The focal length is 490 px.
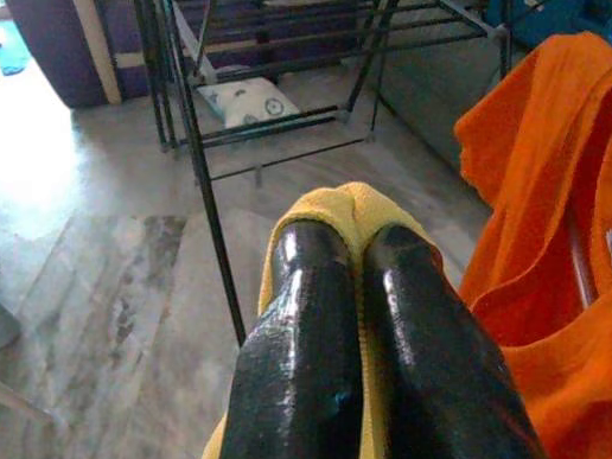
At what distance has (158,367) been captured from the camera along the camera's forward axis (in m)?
0.853

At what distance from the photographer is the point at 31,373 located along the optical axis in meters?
0.849

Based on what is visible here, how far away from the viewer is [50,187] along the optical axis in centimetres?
115.0

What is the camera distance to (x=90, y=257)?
1009 mm

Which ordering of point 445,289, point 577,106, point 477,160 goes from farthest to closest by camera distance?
point 477,160
point 577,106
point 445,289

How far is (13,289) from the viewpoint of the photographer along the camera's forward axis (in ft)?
3.144

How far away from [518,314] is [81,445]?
29.27 inches

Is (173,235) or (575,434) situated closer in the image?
(575,434)

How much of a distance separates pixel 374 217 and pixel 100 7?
1354 mm

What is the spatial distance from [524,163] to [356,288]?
255mm

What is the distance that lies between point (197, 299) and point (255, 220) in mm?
248

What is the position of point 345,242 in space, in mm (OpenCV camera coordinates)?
(7, 2, 82)

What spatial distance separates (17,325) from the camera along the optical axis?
90.2 centimetres

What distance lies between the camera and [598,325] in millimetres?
193

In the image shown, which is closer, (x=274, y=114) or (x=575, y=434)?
(x=575, y=434)

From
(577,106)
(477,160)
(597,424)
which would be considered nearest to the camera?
(597,424)

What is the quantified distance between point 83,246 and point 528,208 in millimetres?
962

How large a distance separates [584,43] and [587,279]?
132mm

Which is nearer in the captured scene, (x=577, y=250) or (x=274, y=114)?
(x=577, y=250)

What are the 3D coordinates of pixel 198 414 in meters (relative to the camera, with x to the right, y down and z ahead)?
(-0.175, 0.303, 0.800)

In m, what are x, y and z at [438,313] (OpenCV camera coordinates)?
(0.018, 0.011, 0.064)

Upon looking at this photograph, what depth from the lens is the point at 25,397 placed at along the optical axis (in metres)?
0.821

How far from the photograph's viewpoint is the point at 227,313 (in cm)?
92.4
